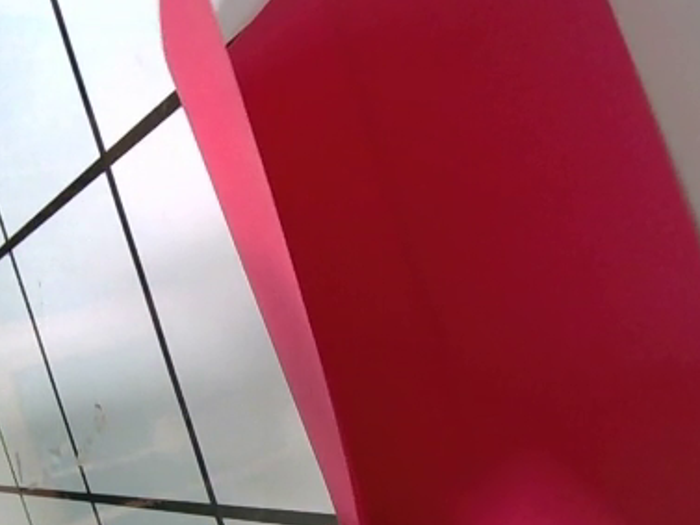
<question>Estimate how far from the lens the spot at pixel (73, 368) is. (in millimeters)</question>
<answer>It's 255 millimeters away.</answer>
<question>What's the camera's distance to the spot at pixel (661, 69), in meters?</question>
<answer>It's roughly 0.088 meters from the lens.</answer>
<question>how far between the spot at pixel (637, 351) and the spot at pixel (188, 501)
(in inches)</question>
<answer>approx 6.1 inches</answer>
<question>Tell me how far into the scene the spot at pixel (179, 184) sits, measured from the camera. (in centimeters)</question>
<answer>It's 17.5 centimeters away.</answer>
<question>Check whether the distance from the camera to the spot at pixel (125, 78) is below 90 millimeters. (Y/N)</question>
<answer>N</answer>
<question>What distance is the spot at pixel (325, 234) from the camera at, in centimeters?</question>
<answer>Roughly 12.4 centimeters from the viewpoint.</answer>
